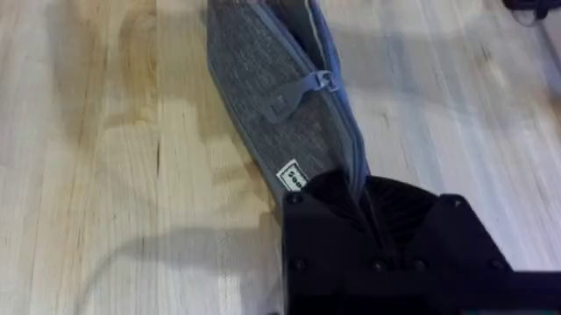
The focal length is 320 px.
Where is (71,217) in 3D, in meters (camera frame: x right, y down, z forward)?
(-0.164, 0.045, 0.254)

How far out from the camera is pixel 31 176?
10.31 inches

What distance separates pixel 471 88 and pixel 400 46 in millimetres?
83

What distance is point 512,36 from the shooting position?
34.9 cm

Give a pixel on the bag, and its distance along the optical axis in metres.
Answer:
(264, 105), 0.214 metres

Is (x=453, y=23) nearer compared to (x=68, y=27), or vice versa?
(x=68, y=27)

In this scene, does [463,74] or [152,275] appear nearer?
[152,275]

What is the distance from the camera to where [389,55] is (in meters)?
0.328

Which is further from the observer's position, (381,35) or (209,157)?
(381,35)

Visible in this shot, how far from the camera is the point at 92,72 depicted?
296 millimetres

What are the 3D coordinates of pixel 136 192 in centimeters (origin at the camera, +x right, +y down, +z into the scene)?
(-11.7, 2.6, 26.4)

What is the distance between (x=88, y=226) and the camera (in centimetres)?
25.3

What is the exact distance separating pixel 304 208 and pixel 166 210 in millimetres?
149

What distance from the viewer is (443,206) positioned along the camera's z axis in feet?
0.500

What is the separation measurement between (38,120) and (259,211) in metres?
0.209

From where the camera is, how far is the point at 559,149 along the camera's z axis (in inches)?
12.16

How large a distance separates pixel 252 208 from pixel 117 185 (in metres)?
0.113

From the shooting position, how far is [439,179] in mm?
289
